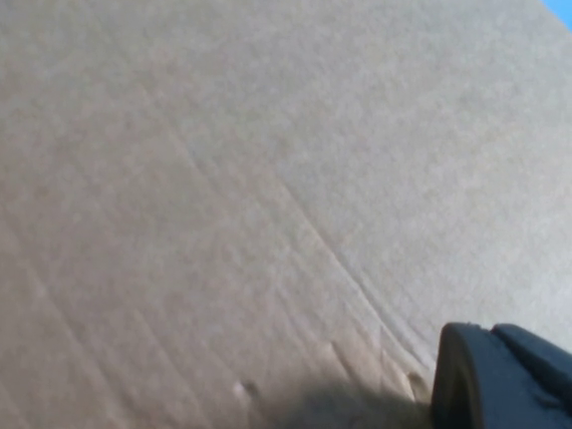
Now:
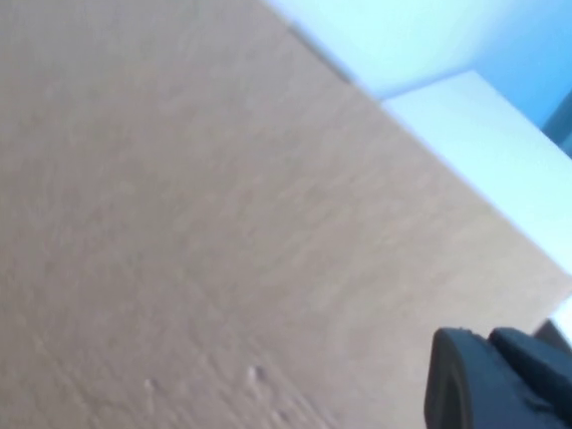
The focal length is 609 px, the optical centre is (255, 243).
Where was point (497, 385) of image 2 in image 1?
on the gripper
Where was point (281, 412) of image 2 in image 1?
out of view
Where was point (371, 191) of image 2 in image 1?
[556, 101]
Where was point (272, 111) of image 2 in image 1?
out of view
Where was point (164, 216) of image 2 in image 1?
[298, 102]
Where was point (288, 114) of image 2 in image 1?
out of view
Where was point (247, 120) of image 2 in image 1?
out of view
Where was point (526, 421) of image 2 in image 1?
on the gripper
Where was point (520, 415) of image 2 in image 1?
on the gripper
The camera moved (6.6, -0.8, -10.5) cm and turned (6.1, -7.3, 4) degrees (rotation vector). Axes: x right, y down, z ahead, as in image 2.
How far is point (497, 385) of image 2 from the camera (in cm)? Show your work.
Same point in image 1: it moves with the camera, so can't triangulate
Estimated depth ≈ 9.1 cm
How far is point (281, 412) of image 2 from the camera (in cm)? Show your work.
Same point in image 1: out of view, so can't triangulate
Estimated depth ≈ 23.5 cm
